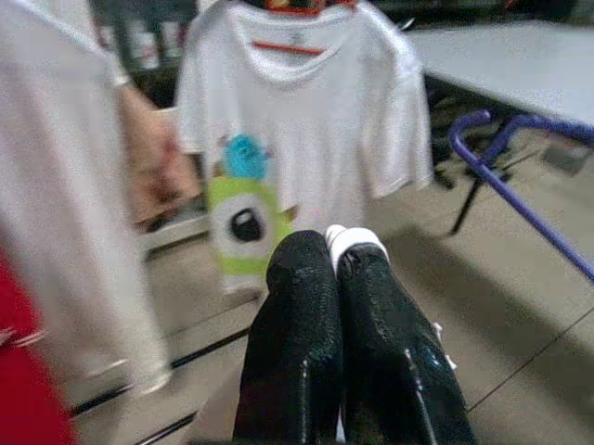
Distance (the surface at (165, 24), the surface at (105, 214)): 27.6 in
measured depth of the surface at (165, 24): 37.1 in
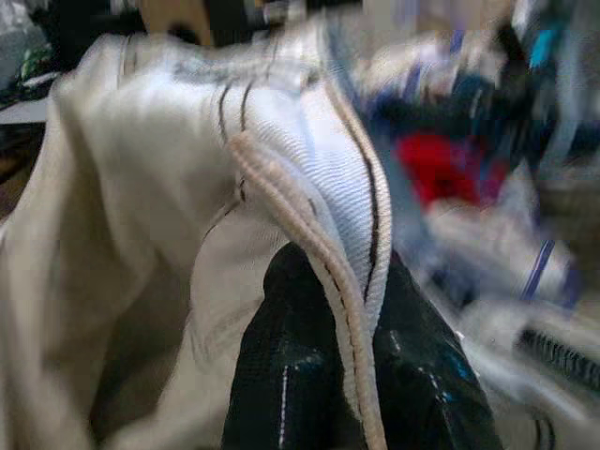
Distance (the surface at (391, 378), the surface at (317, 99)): 2.5 in
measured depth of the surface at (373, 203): 2.6 in
